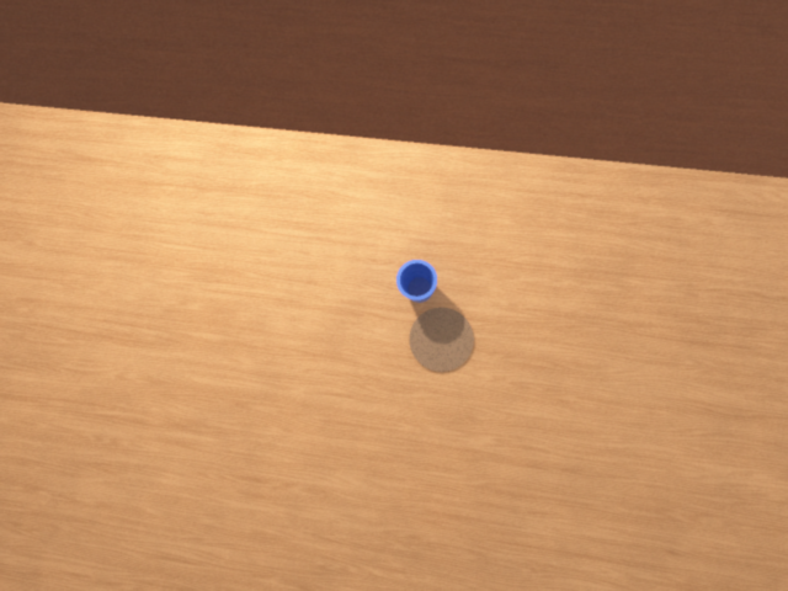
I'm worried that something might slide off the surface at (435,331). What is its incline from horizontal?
0 degrees
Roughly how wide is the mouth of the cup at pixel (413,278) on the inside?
0.05 metres
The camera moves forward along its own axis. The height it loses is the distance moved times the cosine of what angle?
11 degrees
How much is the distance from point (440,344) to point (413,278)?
0.11 metres
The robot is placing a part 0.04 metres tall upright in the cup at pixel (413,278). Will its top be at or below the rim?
yes
